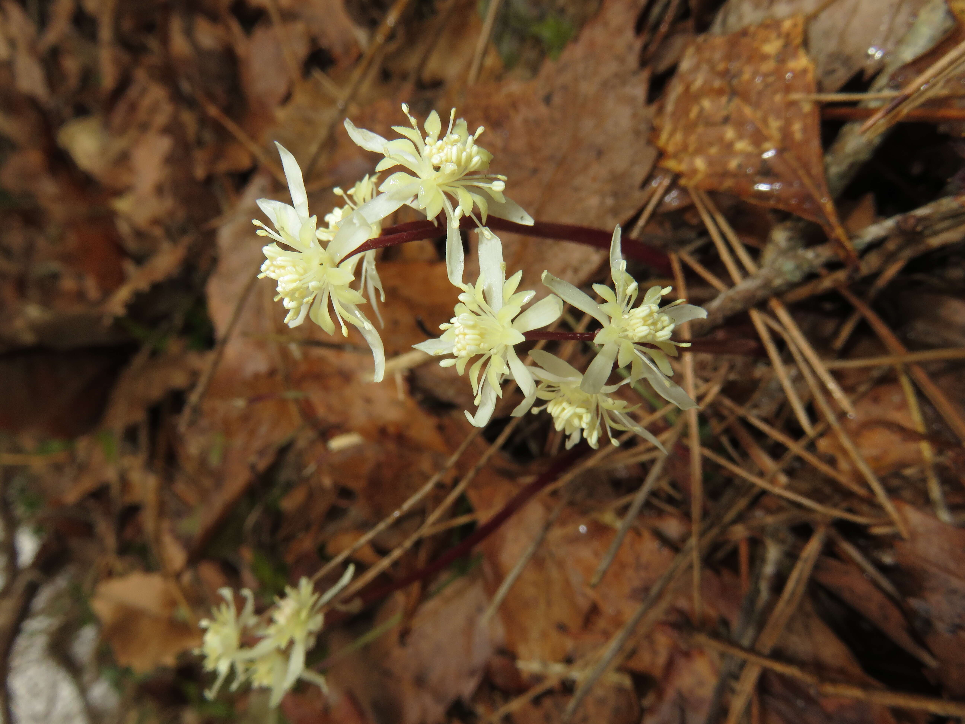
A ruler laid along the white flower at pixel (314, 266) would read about 0.014 metres.
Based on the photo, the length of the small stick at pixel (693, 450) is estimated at 0.028 metres.
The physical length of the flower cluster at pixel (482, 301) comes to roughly 0.025 metres.
